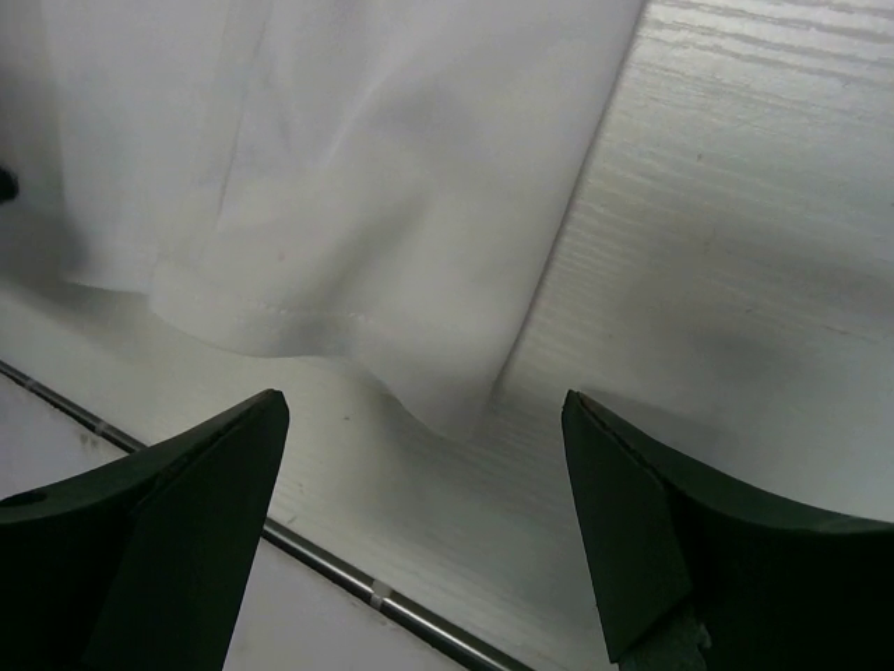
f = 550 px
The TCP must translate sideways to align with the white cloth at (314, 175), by 36 mm to the left.
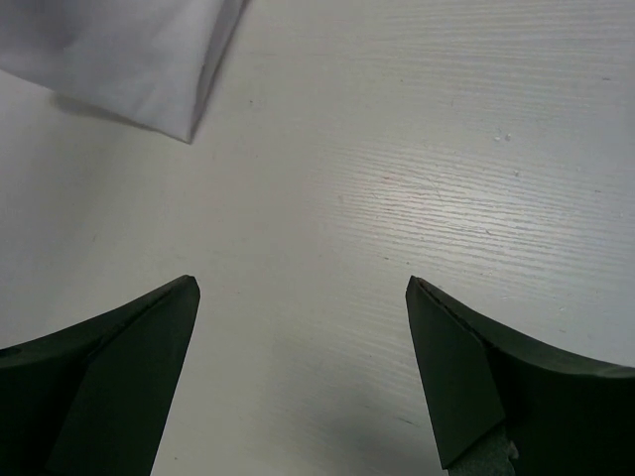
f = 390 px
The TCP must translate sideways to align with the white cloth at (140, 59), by 144 mm to the left.
